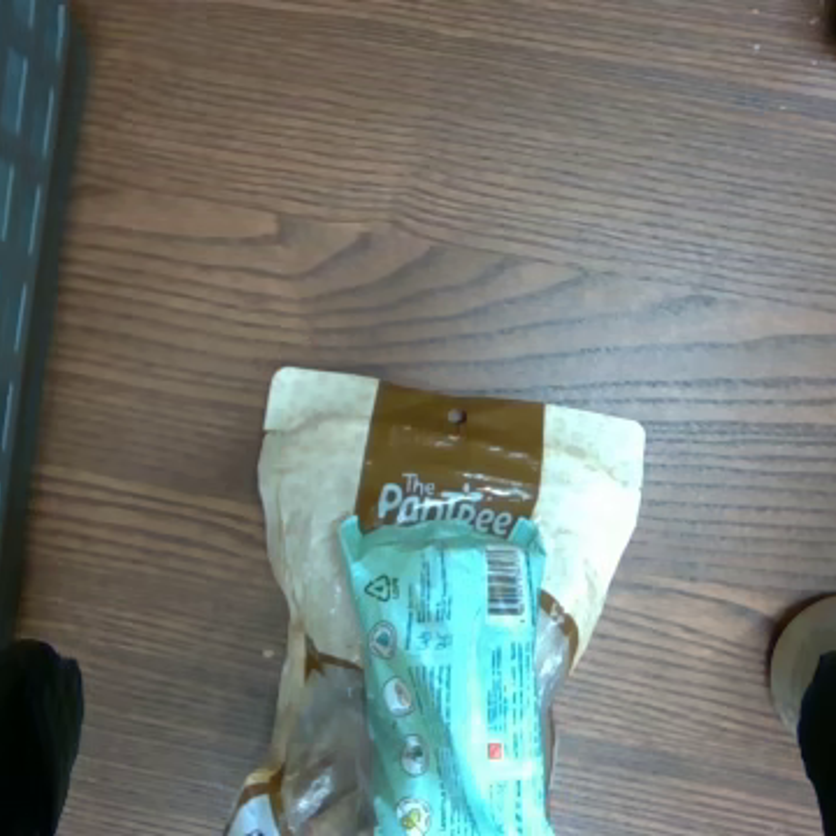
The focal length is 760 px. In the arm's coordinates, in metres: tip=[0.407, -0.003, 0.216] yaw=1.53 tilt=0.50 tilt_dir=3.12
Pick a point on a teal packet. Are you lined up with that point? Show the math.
Teal packet: at (447, 581)
Where the gripper would land: (432, 532)
Offset right in the image: about 0.006 m
Offset up in the image: about -0.017 m
Image right, in the arm's axes = (cos(yaw), sin(yaw)) = (cos(1.53), sin(1.53)) = (0.041, 0.999)
Image up, in the arm's axes = (-sin(yaw), cos(yaw)) = (-0.999, 0.041)
Move = offset right * image right + offset up * image up = 0.006 * (0.041, 0.999) + (-0.017) * (-0.999, 0.041) = (0.017, 0.005) m
Target = tip + move = (0.407, -0.003) + (0.017, 0.005) = (0.424, 0.002) m
Length of the move = sqrt(0.017^2 + 0.005^2) = 0.018 m
Lined up (within 0.02 m)? 0.018 < 0.02, so yes
